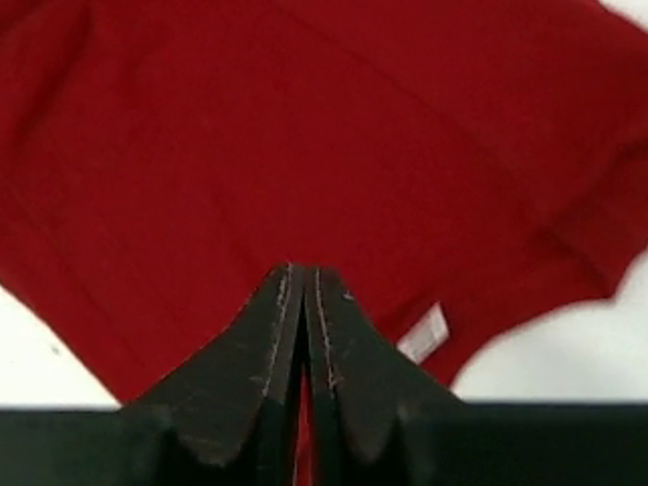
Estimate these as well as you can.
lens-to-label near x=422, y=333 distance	33 cm
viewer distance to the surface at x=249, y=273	34 cm
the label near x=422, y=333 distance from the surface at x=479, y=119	9 cm
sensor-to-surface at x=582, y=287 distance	33 cm
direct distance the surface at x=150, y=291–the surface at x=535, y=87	18 cm
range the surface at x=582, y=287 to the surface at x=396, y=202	8 cm
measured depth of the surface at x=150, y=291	34 cm
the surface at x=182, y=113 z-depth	32 cm
